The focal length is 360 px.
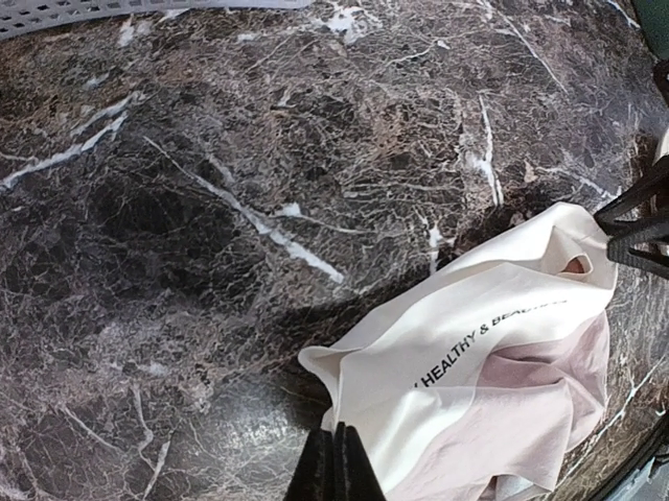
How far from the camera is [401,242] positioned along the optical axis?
0.183 m

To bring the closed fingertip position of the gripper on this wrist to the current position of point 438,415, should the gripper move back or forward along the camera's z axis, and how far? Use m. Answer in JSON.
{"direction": "forward", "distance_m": 0.039}

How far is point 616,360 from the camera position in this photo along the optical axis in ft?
0.840

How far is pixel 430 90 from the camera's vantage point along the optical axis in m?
0.186

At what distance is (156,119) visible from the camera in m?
0.147

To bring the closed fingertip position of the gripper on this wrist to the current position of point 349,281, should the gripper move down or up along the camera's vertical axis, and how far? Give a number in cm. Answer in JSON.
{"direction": "up", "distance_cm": 4.0}

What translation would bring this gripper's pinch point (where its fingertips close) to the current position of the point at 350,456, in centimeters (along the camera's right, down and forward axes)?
(0.3, -0.7, -1.9)

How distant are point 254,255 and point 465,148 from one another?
0.440 feet

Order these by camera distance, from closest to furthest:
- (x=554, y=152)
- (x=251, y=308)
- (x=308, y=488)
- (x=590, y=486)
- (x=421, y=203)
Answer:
(x=308, y=488) → (x=251, y=308) → (x=421, y=203) → (x=554, y=152) → (x=590, y=486)

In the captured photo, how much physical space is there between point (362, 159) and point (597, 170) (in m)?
0.220

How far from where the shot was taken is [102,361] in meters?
0.142

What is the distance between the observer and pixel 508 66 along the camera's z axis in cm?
20.5

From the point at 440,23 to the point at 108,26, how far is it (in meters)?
0.195

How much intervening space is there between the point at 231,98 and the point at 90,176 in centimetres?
7.7

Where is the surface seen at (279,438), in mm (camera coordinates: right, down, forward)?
(-24, 96, 167)

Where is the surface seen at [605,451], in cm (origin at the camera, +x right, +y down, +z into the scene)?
(30.9, 22.0, 26.7)

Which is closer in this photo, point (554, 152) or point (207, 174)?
point (207, 174)

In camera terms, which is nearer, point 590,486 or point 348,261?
point 348,261

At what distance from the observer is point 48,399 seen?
0.436 feet

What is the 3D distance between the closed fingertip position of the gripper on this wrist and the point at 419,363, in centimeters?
7.7

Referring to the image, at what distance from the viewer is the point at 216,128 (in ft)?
0.509

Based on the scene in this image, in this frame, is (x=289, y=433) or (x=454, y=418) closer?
(x=454, y=418)

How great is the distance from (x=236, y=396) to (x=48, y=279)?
0.108 metres

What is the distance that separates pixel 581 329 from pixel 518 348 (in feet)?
0.165

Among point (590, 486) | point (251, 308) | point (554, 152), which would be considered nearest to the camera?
point (251, 308)

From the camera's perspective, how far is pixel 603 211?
19.6cm

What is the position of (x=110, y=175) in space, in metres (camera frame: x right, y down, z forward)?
(-0.099, -0.035, 0.142)
